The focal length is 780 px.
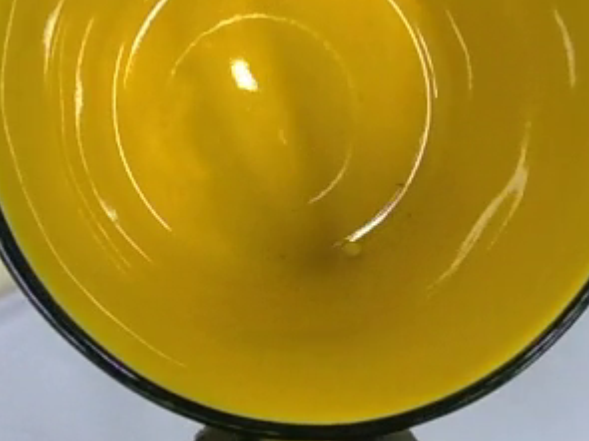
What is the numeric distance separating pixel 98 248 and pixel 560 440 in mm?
225

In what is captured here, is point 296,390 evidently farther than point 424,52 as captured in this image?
No

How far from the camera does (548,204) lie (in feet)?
0.38

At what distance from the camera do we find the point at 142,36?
0.429 ft

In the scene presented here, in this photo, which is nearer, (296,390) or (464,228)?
(296,390)

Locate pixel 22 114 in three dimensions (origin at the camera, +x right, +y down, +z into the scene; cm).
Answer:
(-3.5, -1.4, 10.4)

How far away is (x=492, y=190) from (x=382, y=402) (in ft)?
0.14

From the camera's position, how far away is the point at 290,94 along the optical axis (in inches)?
5.81

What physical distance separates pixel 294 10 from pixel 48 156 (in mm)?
55

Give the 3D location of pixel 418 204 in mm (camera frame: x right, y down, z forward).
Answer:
(22, -3, 141)

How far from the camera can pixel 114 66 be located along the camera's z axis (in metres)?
0.13

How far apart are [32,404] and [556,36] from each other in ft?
0.69

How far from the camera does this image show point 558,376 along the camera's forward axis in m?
0.28

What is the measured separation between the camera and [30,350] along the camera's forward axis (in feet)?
0.85

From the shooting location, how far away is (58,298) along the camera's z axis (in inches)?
3.72

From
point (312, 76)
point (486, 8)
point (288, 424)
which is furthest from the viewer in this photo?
point (312, 76)

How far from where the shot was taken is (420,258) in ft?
0.43

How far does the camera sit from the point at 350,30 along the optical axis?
14.3 cm

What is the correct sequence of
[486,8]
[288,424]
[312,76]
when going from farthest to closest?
[312,76]
[486,8]
[288,424]

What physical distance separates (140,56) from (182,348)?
52 mm

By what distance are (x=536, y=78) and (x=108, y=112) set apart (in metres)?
0.07

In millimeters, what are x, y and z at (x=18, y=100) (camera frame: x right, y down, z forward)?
(-36, -15, 103)

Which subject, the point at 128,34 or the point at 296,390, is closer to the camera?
the point at 296,390
